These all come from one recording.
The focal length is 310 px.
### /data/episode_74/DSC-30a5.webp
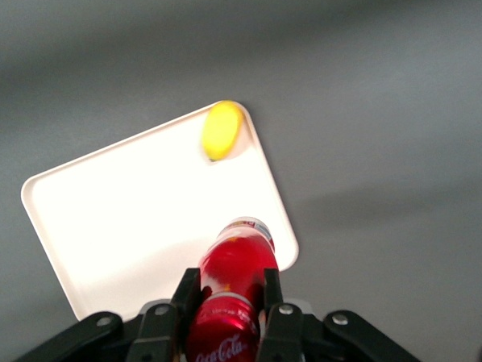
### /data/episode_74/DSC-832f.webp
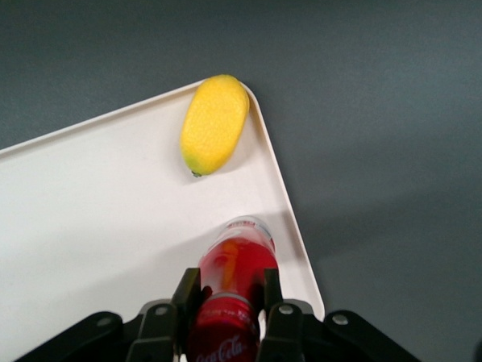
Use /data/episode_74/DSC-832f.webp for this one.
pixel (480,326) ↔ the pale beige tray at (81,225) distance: 41 centimetres
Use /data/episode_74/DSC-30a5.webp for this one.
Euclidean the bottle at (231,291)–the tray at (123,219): 39 centimetres
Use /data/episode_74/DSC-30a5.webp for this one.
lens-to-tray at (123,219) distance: 48 centimetres
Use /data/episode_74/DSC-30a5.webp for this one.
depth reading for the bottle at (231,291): 13 centimetres
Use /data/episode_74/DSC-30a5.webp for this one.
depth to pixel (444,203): 44 centimetres
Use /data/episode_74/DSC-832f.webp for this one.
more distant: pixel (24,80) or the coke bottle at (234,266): Pixel (24,80)
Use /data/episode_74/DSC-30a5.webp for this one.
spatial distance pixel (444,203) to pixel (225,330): 45 centimetres
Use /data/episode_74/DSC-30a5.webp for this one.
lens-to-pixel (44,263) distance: 50 centimetres
